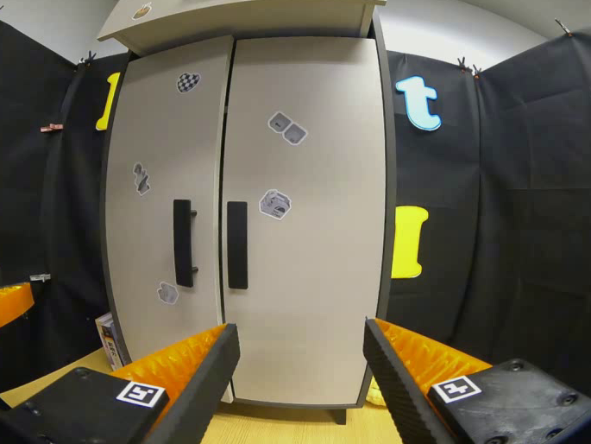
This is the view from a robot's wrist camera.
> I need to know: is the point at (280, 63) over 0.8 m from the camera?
no
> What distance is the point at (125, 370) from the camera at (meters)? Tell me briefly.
The camera is 0.086 m from the point at (125, 370).
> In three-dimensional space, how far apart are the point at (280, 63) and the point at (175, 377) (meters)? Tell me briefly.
They're about 0.470 m apart.
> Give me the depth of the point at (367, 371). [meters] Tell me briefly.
About 0.442 m from the camera.
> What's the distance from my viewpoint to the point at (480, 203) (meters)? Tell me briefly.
The depth is 1.035 m.
